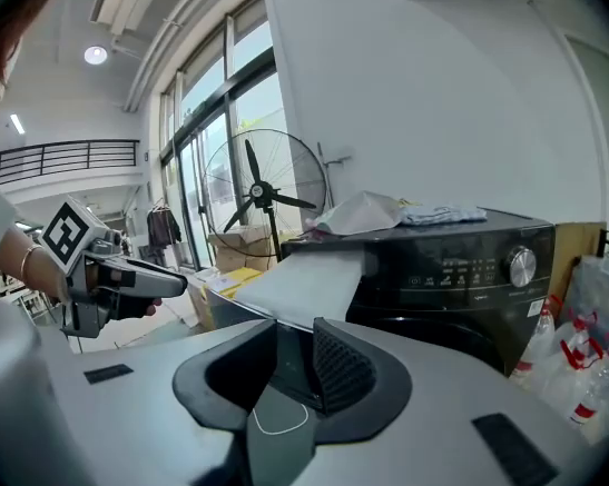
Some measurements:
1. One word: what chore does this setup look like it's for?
Laundry
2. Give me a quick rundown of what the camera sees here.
A black front-loading appliance with a silver dial stands against a white wall, with fabric lying on top. A large black fan is in front of tall windows, and a hand on the left holds a gripper device with a square black-and-white marker. Plastic bags with red handles sit on the floor at the right.
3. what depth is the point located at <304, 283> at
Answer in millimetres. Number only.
279
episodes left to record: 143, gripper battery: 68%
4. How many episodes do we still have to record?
There are 143 episodes left to record.
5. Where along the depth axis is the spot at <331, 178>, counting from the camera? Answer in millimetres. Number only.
1029
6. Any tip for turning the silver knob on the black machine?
Grip its rim and twist gently.
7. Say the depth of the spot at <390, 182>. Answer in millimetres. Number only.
871
